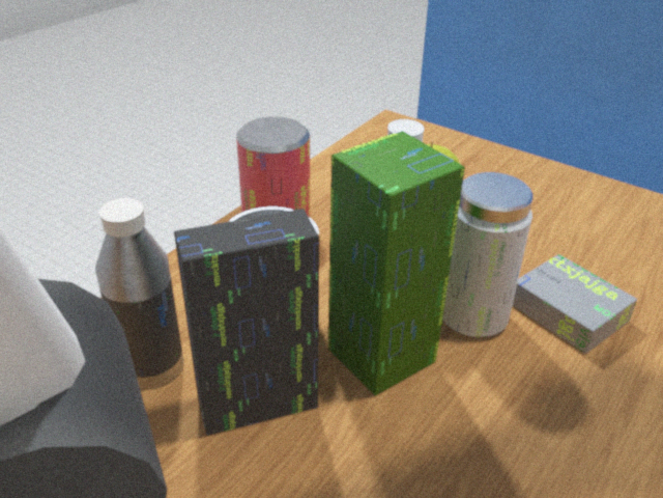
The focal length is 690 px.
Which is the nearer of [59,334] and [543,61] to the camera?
[59,334]

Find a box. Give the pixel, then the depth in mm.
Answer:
(252, 316), 473 mm

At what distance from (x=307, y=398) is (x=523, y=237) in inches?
8.48

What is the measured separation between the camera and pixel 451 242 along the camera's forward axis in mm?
516

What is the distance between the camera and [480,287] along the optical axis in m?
0.580

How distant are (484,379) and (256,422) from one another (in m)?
0.192

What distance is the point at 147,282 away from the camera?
50.4cm

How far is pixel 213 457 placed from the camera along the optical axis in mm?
513

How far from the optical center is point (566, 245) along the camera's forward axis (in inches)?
28.90

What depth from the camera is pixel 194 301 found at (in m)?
0.448

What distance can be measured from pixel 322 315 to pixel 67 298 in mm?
356

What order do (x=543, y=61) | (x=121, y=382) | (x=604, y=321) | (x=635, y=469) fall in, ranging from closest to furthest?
(x=121, y=382), (x=635, y=469), (x=604, y=321), (x=543, y=61)

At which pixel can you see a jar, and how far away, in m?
(487, 253), 0.558 m

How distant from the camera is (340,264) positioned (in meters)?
0.534

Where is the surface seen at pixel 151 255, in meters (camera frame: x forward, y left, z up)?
(0.505, 0.131, -0.005)

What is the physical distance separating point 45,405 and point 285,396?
298 mm

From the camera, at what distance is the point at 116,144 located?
275.2 cm

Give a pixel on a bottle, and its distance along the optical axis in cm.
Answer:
(140, 293), 50.5 cm

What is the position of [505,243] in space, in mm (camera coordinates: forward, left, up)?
(552, -138, 5)

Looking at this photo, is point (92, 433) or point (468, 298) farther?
point (468, 298)
